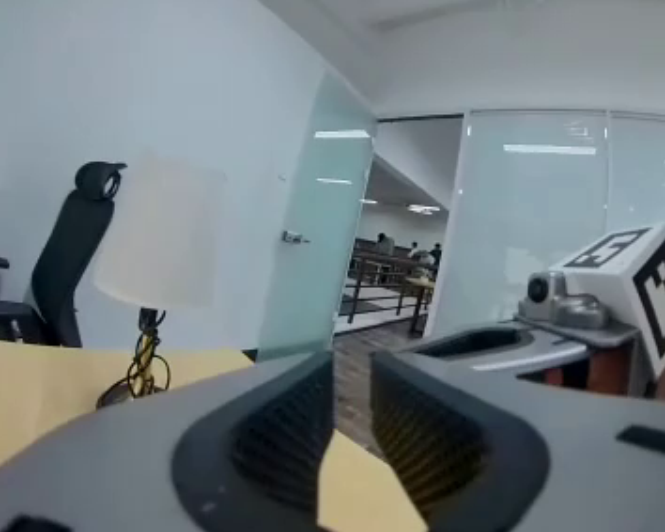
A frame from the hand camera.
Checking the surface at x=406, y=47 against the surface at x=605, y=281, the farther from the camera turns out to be the surface at x=406, y=47.
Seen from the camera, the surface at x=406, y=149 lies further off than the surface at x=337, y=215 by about 0.72 m.
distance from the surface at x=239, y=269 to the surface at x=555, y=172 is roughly 2.21 m
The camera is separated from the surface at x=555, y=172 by 1.54 m.
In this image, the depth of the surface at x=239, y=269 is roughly 1.77 m.
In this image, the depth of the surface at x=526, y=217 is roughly 1.67 m.
